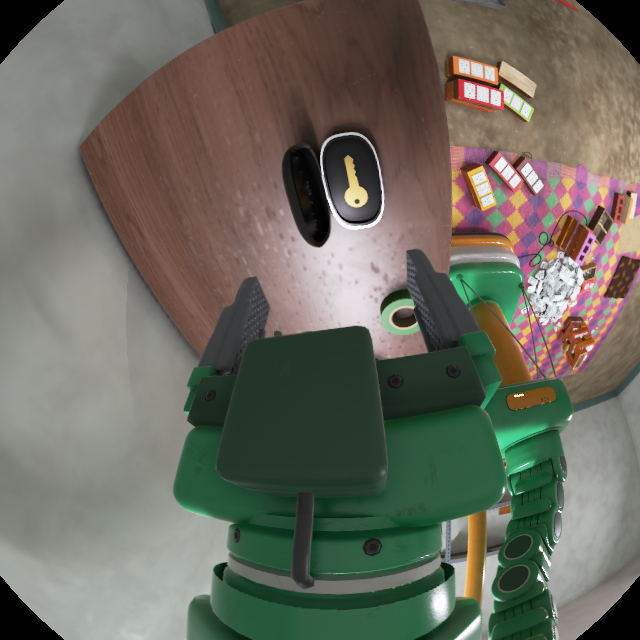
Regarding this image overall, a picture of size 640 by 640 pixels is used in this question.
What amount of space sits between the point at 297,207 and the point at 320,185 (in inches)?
1.94

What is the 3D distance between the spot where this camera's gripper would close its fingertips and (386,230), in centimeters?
12.6

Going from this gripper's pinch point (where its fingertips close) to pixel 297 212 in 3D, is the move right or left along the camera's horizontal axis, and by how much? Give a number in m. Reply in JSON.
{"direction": "left", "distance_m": 0.026}

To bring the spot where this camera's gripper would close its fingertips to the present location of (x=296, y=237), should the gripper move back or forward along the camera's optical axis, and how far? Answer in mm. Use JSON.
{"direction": "forward", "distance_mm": 106}

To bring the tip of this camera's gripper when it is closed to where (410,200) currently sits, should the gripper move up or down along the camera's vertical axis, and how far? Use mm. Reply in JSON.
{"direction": "up", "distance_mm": 93}

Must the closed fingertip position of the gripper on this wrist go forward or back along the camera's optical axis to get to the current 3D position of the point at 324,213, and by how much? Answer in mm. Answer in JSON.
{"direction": "forward", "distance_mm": 65}

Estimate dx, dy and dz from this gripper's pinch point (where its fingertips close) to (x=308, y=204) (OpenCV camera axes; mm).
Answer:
(-18, -75, 43)

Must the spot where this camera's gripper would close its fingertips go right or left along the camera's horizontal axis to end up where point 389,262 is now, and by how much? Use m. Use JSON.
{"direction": "right", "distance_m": 0.070}

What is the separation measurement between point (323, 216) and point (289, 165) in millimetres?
74

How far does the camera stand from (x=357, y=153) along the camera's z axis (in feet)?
0.61

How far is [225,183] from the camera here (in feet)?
0.73

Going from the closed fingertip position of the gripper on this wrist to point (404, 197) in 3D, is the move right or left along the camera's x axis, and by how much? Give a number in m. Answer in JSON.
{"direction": "right", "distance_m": 0.075}

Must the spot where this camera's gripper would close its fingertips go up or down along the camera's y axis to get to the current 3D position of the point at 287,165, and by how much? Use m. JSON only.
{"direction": "up", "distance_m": 0.087}

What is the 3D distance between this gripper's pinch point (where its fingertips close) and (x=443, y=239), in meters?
0.16

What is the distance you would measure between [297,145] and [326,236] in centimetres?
8.8

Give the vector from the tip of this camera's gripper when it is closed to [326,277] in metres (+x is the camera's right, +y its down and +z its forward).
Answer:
(-0.001, -0.026, 0.139)

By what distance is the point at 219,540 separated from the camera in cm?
39.7

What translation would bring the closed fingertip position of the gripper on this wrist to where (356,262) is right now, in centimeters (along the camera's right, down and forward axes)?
(3.3, -4.0, 11.8)

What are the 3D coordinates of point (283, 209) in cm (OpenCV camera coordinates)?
(-3.8, -11.6, 24.0)

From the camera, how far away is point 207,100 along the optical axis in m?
0.16
